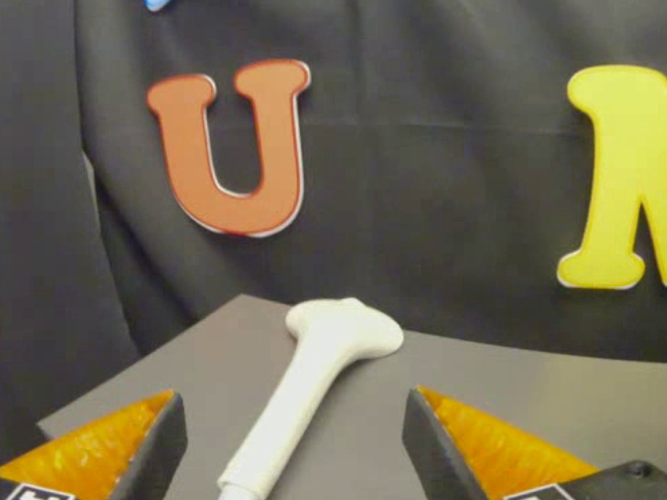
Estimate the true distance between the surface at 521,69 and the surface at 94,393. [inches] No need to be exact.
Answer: 23 inches
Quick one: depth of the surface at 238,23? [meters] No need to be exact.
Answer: 0.52 meters
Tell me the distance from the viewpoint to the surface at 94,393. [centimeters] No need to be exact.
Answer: 32 centimeters
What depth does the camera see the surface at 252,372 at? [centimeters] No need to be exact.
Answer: 36 centimeters
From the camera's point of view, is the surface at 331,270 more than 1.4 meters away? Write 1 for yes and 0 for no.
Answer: 0
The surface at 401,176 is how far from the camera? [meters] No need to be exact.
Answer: 0.55 meters
